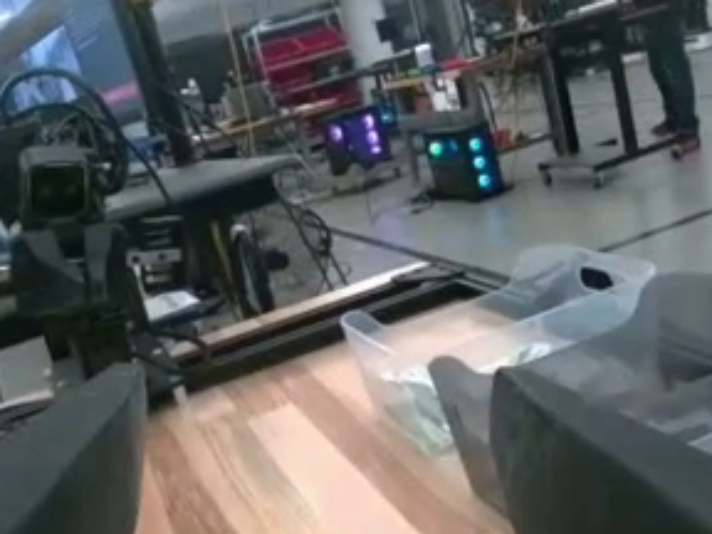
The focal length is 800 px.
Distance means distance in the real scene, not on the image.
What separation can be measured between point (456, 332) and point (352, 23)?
4566mm

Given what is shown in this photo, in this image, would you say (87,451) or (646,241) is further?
(646,241)

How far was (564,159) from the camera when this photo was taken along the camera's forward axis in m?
5.020

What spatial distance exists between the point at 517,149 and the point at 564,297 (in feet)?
15.950

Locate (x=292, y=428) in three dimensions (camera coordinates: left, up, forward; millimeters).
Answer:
(51, -126, 629)

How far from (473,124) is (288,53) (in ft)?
3.855

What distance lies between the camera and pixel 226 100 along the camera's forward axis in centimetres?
479.8

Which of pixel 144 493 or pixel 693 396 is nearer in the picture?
pixel 693 396

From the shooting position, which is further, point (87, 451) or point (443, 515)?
point (443, 515)

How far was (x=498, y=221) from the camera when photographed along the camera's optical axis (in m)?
4.351

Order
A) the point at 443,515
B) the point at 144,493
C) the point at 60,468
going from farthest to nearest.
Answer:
the point at 144,493 > the point at 443,515 > the point at 60,468

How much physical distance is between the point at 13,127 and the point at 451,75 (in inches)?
174.33

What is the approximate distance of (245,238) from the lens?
138.1 centimetres

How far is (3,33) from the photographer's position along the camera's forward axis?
4.155 feet

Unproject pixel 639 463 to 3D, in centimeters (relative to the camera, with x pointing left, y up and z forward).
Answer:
(-2.6, -1.9, 8.1)

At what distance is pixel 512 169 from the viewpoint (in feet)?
17.296

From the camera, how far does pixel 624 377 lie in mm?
577

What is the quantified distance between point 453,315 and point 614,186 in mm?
3952

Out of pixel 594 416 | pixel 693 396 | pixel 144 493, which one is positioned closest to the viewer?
pixel 594 416

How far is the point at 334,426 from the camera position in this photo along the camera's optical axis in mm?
621

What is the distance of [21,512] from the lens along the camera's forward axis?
0.063 metres

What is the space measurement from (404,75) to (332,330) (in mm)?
4348

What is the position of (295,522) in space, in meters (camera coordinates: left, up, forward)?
(0.039, -0.159, 0.499)
